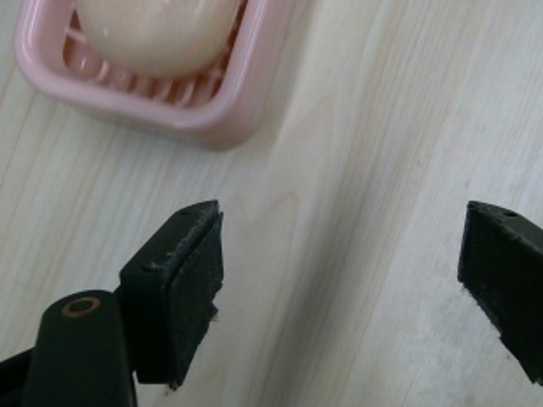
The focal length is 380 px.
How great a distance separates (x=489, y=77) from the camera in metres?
0.147

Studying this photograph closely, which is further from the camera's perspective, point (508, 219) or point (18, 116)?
point (18, 116)

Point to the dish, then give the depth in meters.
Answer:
(224,116), 0.131 meters

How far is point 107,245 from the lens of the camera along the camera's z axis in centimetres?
16.9

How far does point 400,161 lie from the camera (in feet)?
0.498

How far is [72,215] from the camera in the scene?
0.563 feet

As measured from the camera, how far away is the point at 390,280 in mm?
152

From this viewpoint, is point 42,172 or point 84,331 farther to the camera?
point 42,172

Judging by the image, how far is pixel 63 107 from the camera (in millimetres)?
172

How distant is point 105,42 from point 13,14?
0.264 ft

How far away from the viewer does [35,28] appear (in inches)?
5.62

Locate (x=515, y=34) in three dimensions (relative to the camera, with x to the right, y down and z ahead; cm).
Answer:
(10.0, -7.0, 14.5)

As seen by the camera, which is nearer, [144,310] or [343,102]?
[144,310]

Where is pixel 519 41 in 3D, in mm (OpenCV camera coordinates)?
(102, -67, 145)

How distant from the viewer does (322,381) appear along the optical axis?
0.510ft

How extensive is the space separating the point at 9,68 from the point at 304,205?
14.2cm

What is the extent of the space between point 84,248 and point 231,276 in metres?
0.065

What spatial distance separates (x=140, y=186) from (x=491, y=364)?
0.164 meters
